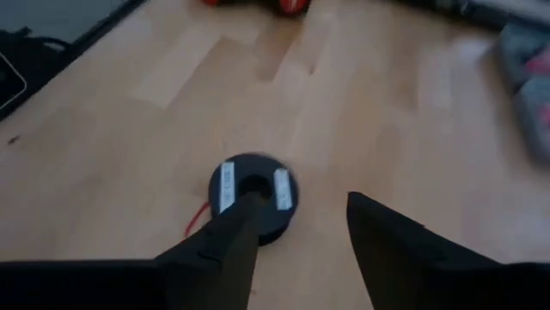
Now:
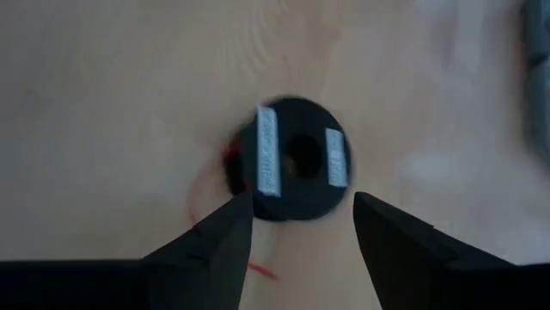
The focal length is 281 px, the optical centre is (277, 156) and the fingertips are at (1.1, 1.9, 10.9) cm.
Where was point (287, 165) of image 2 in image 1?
[255, 198]
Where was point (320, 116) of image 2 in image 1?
[268, 162]
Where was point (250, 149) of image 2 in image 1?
[214, 190]
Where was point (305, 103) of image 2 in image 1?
[256, 155]
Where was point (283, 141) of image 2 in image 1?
[237, 181]
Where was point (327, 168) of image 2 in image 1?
[275, 197]
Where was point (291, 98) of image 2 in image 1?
[248, 153]
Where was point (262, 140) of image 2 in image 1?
[223, 183]
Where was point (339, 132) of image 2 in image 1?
[286, 171]
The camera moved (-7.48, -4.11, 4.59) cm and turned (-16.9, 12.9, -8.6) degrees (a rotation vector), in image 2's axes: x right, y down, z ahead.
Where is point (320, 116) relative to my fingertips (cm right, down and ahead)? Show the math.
In image 1: (268, 162)
Lens distortion: small
Without the rotation = (268, 162) rotated by (16.9, -12.9, 8.6) degrees = (207, 69)
Parallax in x = 207 − 320 = -113 px
Pixels from centre = 207 − 277 = -70 px
Depth = (focal length × move right − pixels from centre × move ahead) ÷ parallax = (281 × (-7.48) − (-70) × 4.59) ÷ (-113) = (-2101.88 − (-321.3)) ÷ (-113) = -1780.58 ÷ (-113) = 15.8 cm
Right of the camera = (x − centre x) × depth ÷ focal length = (320 − 277) × 15.8 ÷ 281 = 2.4 cm
Down from the camera = (y − centre y) × depth ÷ focal length = (116 − 156) × 15.8 ÷ 281 = -2.2 cm
From the fingertips = (right, down, depth) − fingertips = (2.4, -2.2, 15.8) − (1.1, 1.9, 10.9) = (1.3, -4.1, 4.9) cm
Would the fingertips close on that exact spot? no
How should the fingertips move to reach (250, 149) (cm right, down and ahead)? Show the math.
In image 1: (214, 190)
Lens distortion: small
Without the rotation = (214, 190) rotated by (16.9, -12.9, 8.6) degrees = (143, 90)
Parallax in x = 143 − 250 = -107 px
Pixels from centre = 143 − 277 = -134 px
Depth = (focal length × move right − pixels from centre × move ahead) ÷ parallax = (281 × (-7.48) − (-134) × 4.59) ÷ (-107) = (-2101.88 − (-615.06)) ÷ (-107) = -1486.82 ÷ (-107) = 13.9 cm
Right of the camera = (x − centre x) × depth ÷ focal length = (250 − 277) × 13.9 ÷ 281 = -1.3 cm
Down from the camera = (y − centre y) × depth ÷ focal length = (149 − 156) × 13.9 ÷ 281 = -0.3 cm
From the fingertips = (right, down, depth) − fingertips = (-1.3, -0.3, 13.9) − (1.1, 1.9, 10.9) = (-2.4, -2.2, 3.0) cm
Would the fingertips close on that exact spot? no
